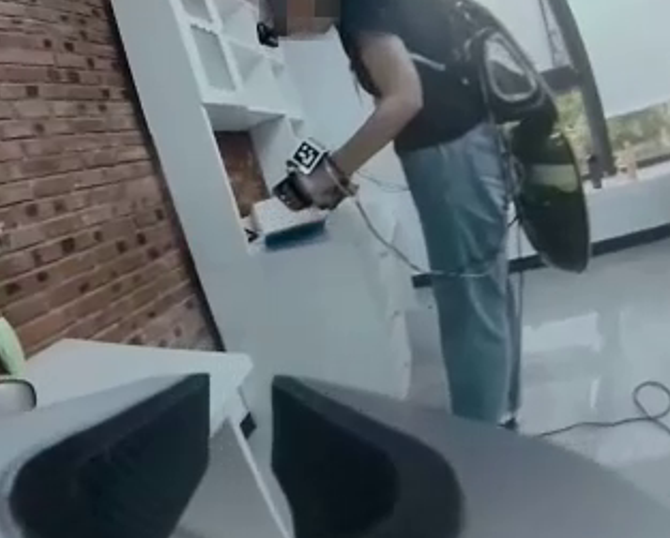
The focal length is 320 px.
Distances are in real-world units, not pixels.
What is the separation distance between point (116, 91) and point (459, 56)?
1056 mm

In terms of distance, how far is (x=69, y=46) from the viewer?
0.645 metres

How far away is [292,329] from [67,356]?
665 mm

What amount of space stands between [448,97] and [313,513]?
2.461 ft

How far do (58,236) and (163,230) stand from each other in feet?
1.294

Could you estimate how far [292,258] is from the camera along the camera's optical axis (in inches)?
37.64

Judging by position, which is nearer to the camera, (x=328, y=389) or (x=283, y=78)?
(x=328, y=389)

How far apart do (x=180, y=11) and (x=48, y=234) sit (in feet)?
2.677

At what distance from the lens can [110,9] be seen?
78.6 centimetres

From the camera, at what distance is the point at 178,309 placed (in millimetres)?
1050

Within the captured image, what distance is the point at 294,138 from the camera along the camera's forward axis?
1518mm

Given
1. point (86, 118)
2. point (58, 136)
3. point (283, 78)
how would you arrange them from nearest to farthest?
point (58, 136), point (86, 118), point (283, 78)

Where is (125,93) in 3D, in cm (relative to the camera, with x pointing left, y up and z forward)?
(71.6, 62.1, 87.0)

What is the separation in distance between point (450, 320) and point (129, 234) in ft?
3.148

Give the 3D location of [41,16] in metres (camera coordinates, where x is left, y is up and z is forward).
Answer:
(0.854, 0.777, 0.534)

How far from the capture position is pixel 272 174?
1585 mm

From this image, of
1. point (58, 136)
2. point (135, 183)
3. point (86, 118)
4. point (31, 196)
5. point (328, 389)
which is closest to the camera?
point (328, 389)

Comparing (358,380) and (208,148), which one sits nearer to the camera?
(208,148)

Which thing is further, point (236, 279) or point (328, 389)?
point (236, 279)

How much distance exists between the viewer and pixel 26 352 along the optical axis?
1.777 feet

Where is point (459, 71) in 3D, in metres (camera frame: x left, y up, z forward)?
(-0.288, 0.407, 0.632)

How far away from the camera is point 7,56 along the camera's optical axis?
1.505 feet

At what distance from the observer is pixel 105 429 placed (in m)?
0.061
